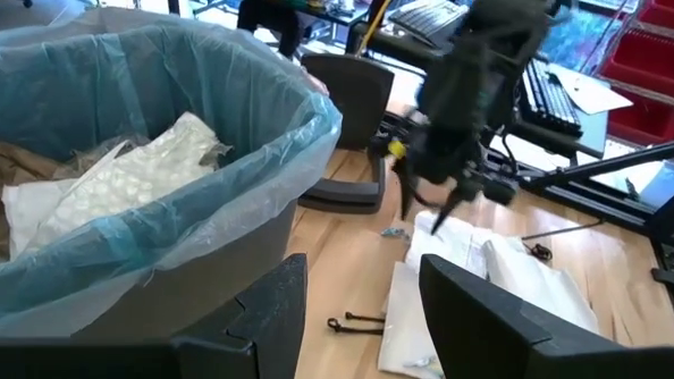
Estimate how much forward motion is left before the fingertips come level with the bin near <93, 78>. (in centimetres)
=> I'd say 19.1 centimetres.
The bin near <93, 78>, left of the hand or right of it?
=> Looks like left.
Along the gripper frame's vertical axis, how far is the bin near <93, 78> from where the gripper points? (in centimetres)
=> Move 5.3 centimetres up.
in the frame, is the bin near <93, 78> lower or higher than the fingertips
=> In the frame, the bin near <93, 78> appears higher than the fingertips.
